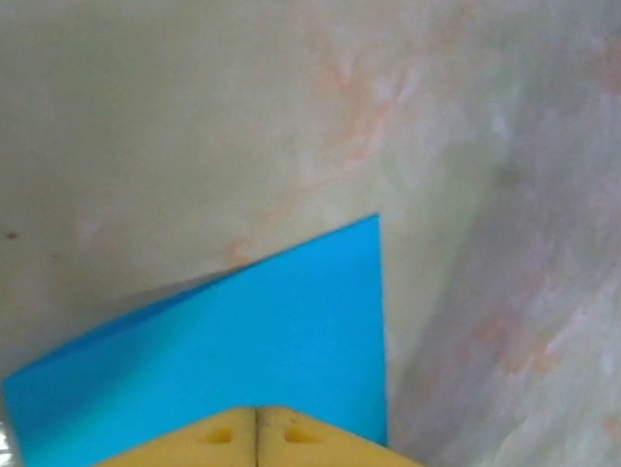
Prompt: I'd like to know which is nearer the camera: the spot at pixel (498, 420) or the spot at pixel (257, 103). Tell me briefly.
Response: The spot at pixel (257, 103) is the nearer one.

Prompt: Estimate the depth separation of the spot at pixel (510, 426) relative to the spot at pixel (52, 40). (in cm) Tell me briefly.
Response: About 15.1 centimeters.

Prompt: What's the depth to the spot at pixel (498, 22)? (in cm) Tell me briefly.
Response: Roughly 17.6 centimeters.

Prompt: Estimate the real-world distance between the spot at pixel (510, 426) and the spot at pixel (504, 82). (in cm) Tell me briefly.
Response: Roughly 13.5 centimeters.

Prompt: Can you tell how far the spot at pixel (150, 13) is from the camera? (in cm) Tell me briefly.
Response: Approximately 9.8 centimeters.

